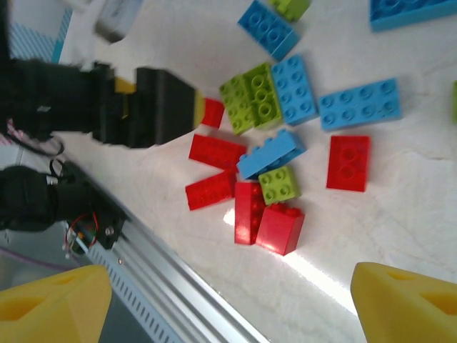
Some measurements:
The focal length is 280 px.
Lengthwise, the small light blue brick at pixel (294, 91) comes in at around 6.4cm.
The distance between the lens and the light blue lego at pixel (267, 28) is 29.6cm.
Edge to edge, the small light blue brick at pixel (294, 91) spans 3.2cm.
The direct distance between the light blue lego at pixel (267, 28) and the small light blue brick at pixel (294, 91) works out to 8.1cm.
